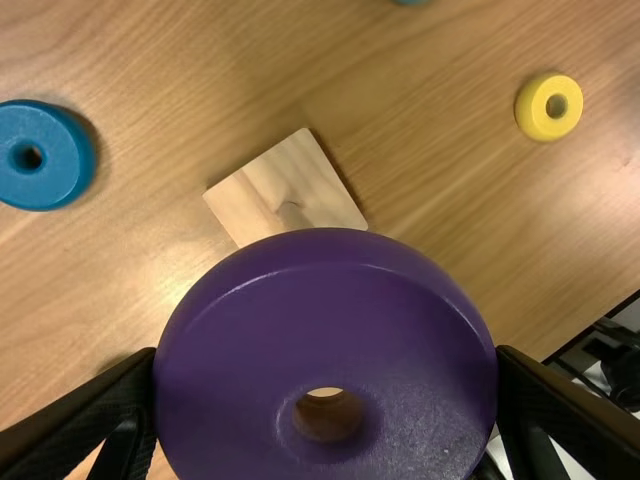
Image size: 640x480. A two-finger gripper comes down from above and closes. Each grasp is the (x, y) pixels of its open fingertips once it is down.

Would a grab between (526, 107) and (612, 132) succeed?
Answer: No

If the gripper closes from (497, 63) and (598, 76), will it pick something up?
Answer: No

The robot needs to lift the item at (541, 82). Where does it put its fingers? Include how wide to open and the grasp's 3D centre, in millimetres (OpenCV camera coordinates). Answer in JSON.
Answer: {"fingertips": [[538, 61], [542, 155]], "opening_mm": 71, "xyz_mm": [169, -100, 301]}

